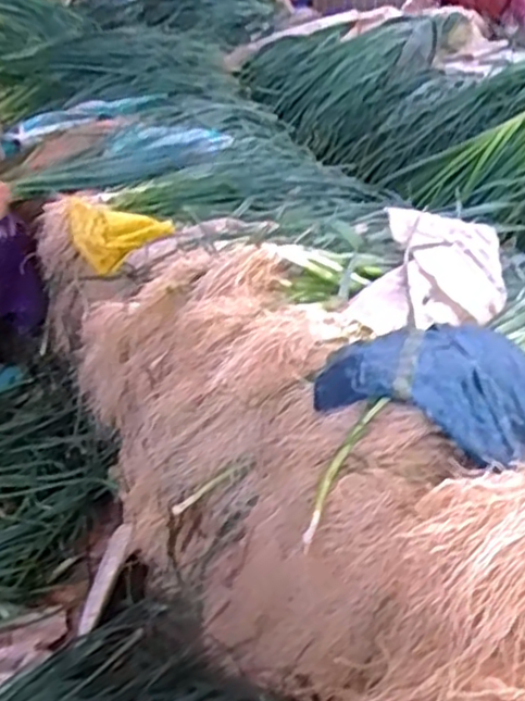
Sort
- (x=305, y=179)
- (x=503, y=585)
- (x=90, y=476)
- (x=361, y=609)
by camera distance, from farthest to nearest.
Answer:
(x=305, y=179), (x=90, y=476), (x=361, y=609), (x=503, y=585)

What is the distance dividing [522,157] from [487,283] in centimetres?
93.3

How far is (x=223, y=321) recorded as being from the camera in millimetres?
967

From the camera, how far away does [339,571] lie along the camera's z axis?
27.54 inches

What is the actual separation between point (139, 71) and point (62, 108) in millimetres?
266

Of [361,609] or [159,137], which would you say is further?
[159,137]

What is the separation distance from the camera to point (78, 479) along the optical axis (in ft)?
4.351

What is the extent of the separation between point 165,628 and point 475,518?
2.552 feet

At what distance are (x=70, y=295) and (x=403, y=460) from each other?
1003 millimetres

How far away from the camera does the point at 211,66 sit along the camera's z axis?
260.6cm

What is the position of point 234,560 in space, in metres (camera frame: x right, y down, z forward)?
(-0.038, 0.283, 0.966)

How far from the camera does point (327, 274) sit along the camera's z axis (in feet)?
3.503

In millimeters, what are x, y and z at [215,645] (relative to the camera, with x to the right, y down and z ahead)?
(-64, 403, 974)

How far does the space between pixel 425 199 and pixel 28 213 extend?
987 mm

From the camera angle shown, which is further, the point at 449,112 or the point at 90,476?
the point at 449,112

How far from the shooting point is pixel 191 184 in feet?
5.304

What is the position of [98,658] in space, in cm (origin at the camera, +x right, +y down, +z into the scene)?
(-25.3, 47.5, 109.5)

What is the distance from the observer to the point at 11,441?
4.867 feet

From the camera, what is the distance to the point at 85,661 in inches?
42.56

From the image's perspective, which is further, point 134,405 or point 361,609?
point 134,405

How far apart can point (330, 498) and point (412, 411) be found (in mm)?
119

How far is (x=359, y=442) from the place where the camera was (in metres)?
0.739

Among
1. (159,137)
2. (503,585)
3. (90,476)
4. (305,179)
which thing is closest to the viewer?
(503,585)
